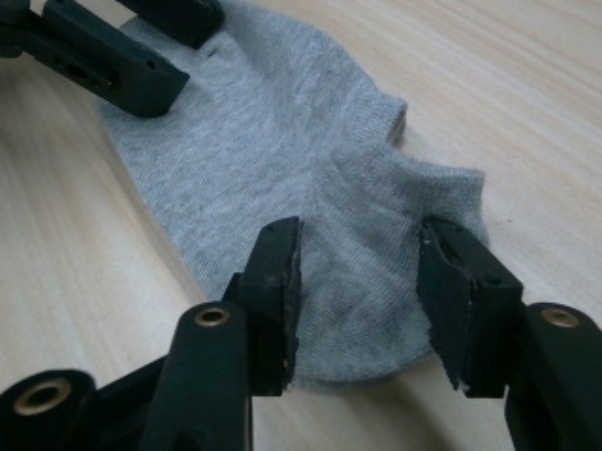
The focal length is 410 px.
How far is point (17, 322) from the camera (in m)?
0.126
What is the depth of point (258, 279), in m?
0.069
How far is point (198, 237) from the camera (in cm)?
10.6
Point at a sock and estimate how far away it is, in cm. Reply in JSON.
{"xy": [285, 123], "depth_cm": 12.0}
